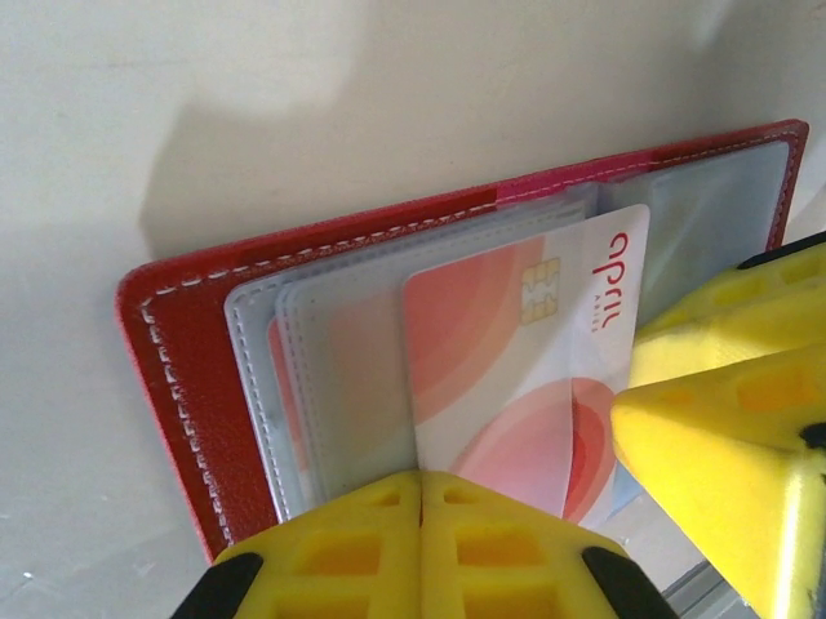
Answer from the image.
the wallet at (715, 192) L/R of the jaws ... right
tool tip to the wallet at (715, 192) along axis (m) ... 0.048
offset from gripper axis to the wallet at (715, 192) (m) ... 0.068 to the right, then 0.046 up
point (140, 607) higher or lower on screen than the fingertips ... lower
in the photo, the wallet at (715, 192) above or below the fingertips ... above
